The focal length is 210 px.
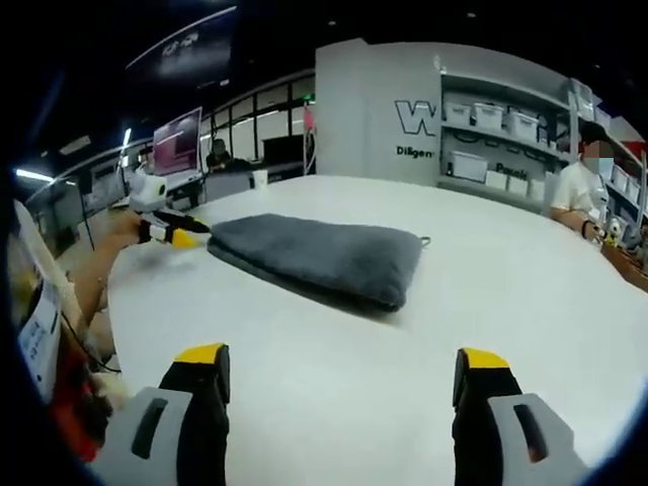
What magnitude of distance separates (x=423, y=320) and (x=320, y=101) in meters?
3.093

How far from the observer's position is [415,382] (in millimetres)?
147

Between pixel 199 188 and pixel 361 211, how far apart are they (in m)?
0.664

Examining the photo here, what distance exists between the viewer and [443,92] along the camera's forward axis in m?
1.764

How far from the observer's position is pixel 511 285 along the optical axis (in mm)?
252

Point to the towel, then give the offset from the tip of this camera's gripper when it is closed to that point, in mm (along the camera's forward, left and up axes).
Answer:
(324, 258), offset (151, 24, 46)

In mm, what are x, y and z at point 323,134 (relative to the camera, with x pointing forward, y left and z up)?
(2622, 151, 1616)

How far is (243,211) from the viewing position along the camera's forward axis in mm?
613

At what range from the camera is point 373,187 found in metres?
0.887

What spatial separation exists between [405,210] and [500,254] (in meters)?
0.311

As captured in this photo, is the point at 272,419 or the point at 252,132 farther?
the point at 252,132

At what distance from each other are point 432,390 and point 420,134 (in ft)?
9.100

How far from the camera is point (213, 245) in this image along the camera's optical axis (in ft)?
1.190

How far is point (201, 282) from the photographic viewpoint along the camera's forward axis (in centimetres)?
27.8

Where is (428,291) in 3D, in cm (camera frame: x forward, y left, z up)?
(26.0, -12.4, -5.2)

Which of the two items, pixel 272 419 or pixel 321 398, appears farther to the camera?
pixel 321 398

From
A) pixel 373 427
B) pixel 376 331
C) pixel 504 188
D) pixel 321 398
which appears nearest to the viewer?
pixel 373 427

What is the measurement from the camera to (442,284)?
27.1 cm
